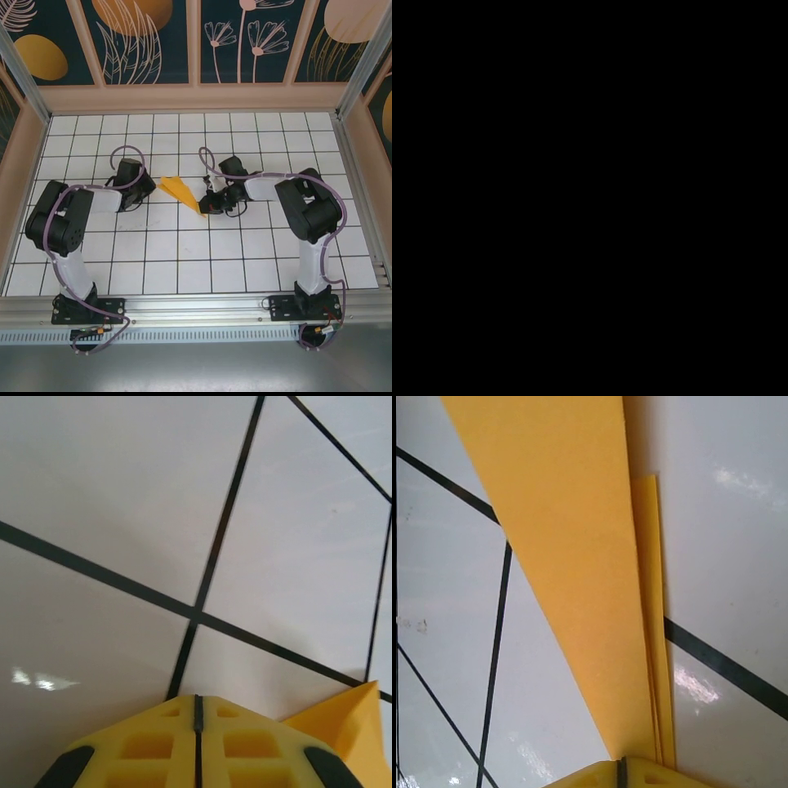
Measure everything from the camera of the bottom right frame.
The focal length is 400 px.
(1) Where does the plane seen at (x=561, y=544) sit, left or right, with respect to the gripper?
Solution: Left.
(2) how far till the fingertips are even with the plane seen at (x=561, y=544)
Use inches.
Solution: ~0.8 inches.
